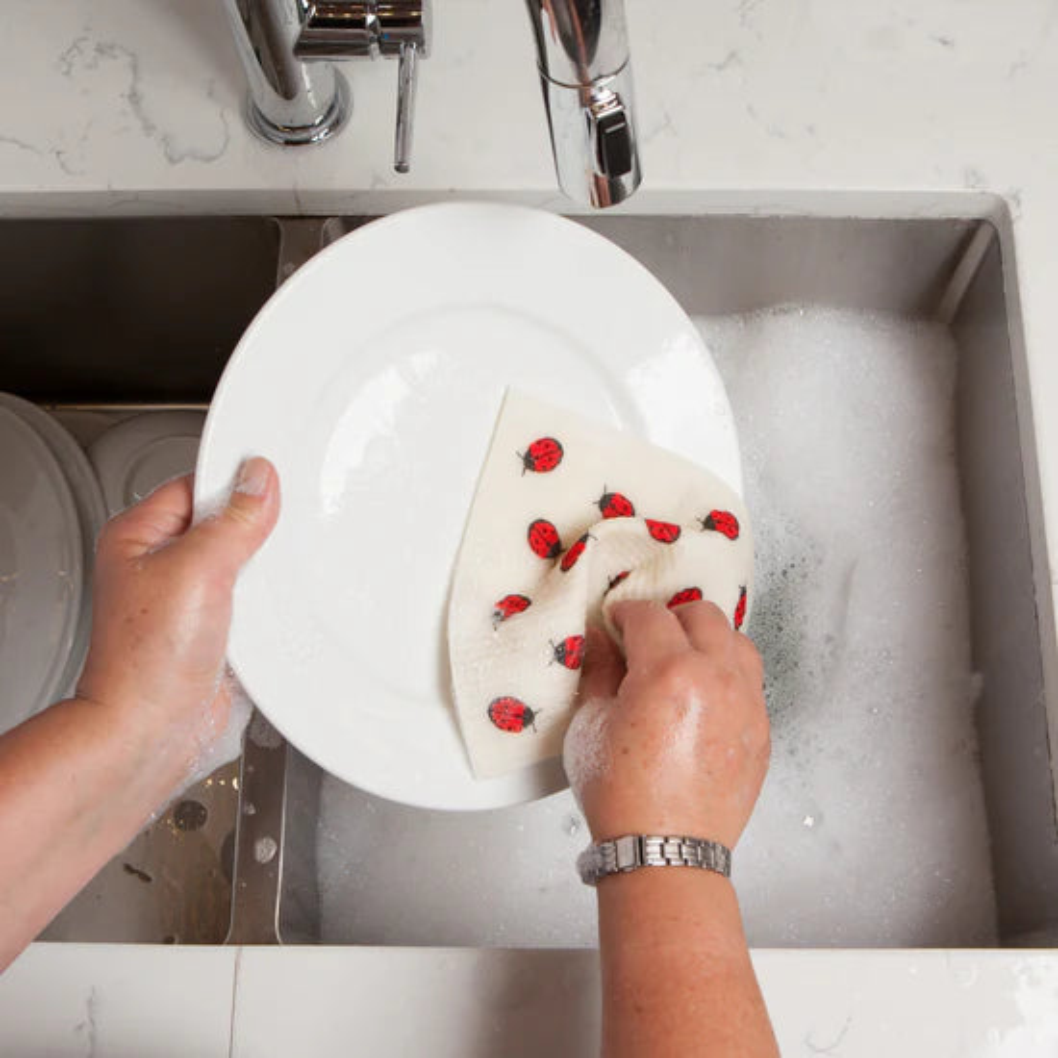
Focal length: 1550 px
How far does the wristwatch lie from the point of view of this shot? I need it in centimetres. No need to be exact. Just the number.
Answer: 61
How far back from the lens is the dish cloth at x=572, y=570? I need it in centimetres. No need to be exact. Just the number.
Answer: 67
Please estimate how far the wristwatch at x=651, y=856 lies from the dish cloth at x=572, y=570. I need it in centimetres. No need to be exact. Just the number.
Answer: 13
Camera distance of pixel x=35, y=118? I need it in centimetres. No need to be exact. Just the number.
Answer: 78
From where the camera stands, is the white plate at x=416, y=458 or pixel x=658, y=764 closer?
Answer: pixel x=658, y=764
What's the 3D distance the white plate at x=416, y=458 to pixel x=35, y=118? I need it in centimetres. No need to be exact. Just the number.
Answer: 27
